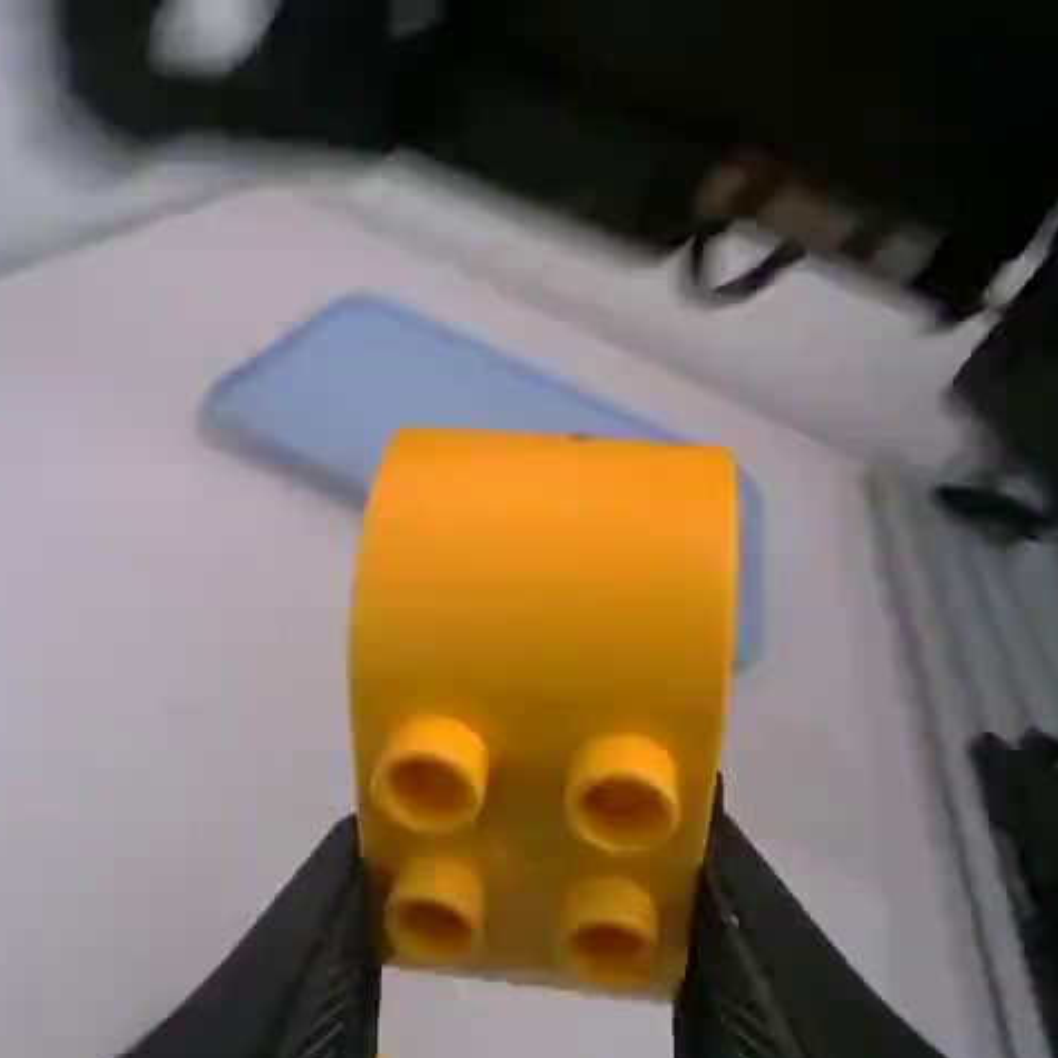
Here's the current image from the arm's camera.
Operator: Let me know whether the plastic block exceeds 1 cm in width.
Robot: Yes.
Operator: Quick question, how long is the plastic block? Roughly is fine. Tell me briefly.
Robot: close to 5 cm
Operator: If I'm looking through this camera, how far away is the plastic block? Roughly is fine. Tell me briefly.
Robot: Roughly 7 cm.
